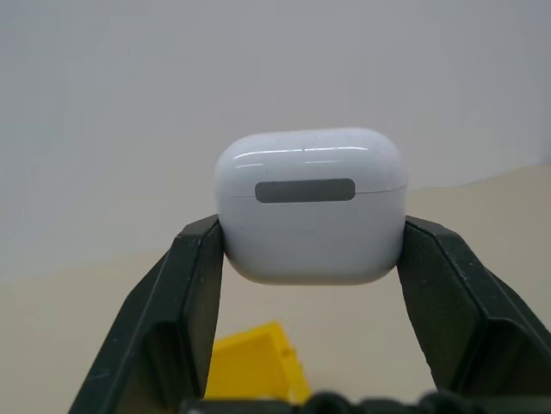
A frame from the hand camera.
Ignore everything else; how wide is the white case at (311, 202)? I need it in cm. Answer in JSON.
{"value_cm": 4.7}

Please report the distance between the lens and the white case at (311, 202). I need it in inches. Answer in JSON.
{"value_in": 3.3}

